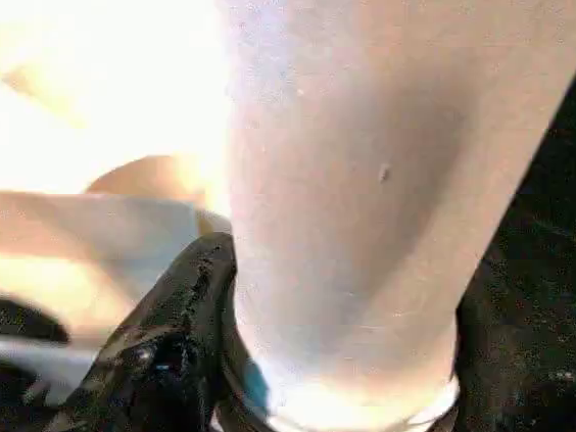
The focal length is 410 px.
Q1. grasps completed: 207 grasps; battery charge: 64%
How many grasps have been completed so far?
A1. 207 grasps

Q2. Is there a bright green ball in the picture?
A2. No, there is no bright green ball in view.

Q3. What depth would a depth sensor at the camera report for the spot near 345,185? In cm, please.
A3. About 4.6 centimetres

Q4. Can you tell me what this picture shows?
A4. It is a blurry close-up of a smooth, pale, column-like object between dark gripper fingers, with a very bright, washed-out background at the upper left.

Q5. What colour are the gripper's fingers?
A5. The gripper's fingers are black.

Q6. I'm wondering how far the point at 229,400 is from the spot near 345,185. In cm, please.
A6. About 5.6 centimetres

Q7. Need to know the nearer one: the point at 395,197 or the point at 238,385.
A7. The point at 395,197

